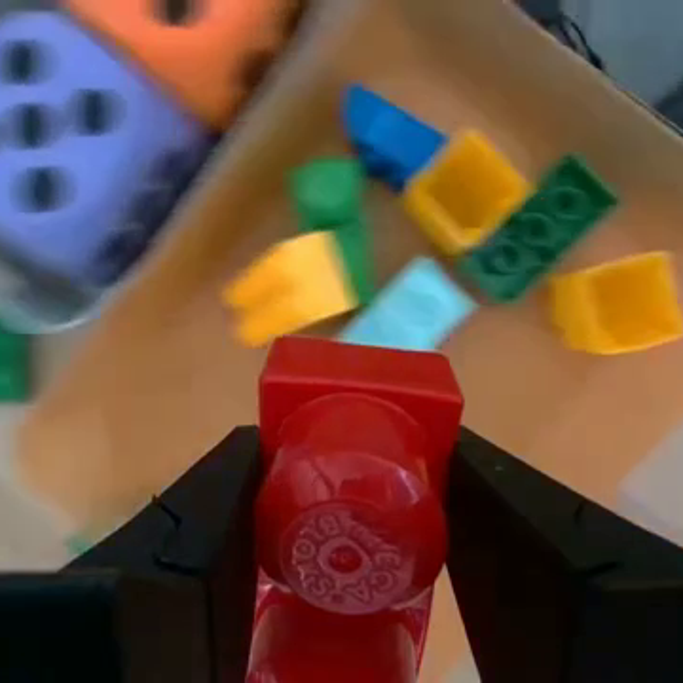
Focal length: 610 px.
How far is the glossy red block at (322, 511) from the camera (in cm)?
7.7
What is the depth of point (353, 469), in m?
0.076
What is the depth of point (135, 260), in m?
0.237
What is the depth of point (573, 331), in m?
0.242
